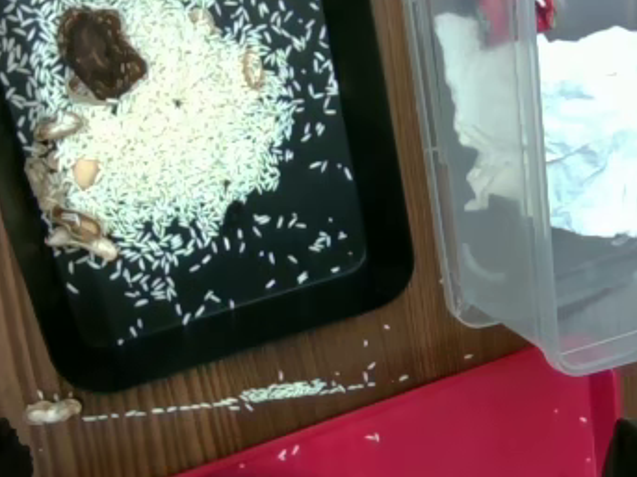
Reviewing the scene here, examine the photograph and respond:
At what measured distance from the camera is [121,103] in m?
0.298

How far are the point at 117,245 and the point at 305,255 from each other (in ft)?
0.336

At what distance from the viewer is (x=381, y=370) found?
37.8cm

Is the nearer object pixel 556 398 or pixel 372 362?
pixel 372 362

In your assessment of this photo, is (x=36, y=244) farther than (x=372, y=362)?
No

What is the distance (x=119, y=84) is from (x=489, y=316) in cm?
25.0

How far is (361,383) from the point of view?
37.5 centimetres

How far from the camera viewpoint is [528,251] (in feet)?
0.951

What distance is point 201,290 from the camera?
0.330 metres

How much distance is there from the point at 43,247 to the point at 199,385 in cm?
11.3

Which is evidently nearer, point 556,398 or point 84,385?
point 84,385

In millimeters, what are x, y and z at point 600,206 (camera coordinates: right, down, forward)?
(185, -21, 394)

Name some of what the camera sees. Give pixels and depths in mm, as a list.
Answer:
- brown scrap [97,51]: 291 mm
- food crumb [58,407]: 316 mm

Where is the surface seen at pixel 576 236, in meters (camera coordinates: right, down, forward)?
(0.171, -0.001, 0.398)

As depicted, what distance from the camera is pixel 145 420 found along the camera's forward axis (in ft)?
1.096

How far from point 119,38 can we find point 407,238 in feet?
0.626

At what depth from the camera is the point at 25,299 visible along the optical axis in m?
0.304

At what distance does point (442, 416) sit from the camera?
0.397 m
